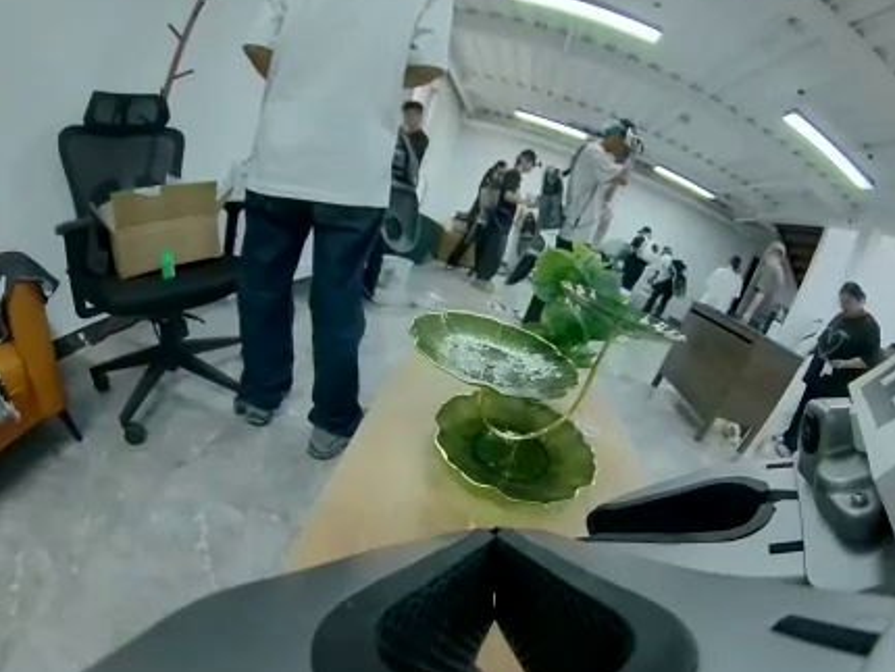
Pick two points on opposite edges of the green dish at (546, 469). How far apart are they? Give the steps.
Actual span ~ 24.0 cm
Edge pixels: (437, 429), (596, 469)
Apparent span = sqrt((596 - 437)**2 + (469 - 429)**2) = 164 px
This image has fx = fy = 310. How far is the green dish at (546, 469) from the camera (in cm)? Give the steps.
Distance = focal length * actual span / apparent span = 310 * 24.0 / 164 = 45.4 cm
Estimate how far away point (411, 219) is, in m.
1.932
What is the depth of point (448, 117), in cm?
421.6
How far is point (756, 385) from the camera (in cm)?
158.8
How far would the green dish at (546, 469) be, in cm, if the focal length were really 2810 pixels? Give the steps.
Distance = focal length * actual span / apparent span = 2810 * 24.0 / 164 = 411.2 cm
